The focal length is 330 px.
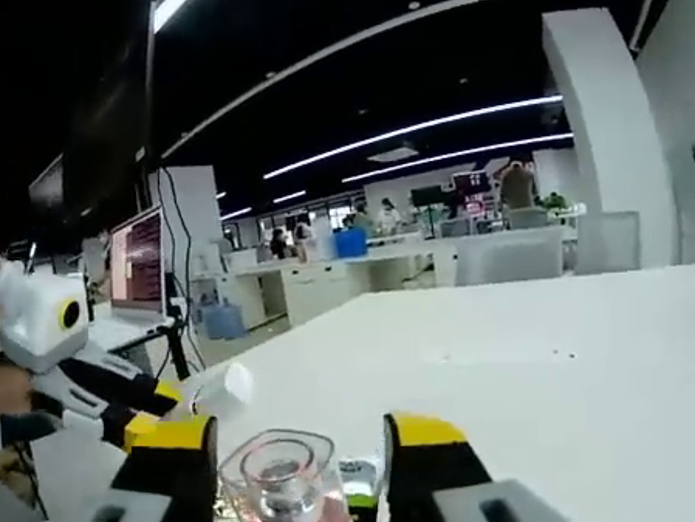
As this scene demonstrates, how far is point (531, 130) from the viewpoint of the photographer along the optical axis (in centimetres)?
451.8

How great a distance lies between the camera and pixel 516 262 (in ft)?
3.79

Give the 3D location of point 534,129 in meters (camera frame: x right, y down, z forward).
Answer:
(3.191, -2.171, 4.482)

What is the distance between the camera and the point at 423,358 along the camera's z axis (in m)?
0.56

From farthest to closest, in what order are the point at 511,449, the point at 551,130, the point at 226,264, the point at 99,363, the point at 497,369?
the point at 551,130 → the point at 226,264 → the point at 497,369 → the point at 511,449 → the point at 99,363

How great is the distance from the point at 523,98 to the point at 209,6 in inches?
156.11

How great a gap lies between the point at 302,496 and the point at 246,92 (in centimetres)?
364.9

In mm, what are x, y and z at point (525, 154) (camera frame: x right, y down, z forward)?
(3078, -1801, 4759)

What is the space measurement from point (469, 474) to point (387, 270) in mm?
3303

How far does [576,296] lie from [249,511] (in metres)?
0.86

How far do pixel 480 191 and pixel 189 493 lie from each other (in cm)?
515.6

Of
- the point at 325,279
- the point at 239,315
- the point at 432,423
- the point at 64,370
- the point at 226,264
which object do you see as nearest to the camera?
the point at 432,423

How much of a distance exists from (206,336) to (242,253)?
1122 mm

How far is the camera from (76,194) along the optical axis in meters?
0.62

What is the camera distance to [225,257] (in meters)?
3.86

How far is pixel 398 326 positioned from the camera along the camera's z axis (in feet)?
2.56

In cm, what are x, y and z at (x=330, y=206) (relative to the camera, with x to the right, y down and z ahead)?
(-26.9, -88.5, 528.3)

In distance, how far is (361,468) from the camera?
0.29 m

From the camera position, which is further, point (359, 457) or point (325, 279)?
point (325, 279)

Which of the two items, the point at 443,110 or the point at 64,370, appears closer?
the point at 64,370

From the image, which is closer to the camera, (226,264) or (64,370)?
(64,370)

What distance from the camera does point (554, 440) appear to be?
0.835ft

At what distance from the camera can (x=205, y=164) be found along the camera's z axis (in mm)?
4684
